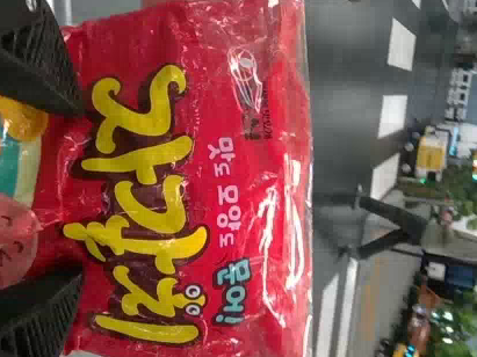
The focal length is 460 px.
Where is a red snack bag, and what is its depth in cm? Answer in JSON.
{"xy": [174, 189], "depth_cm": 16.0}
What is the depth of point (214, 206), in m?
0.163
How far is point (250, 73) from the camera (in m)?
0.165
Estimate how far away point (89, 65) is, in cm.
16.5
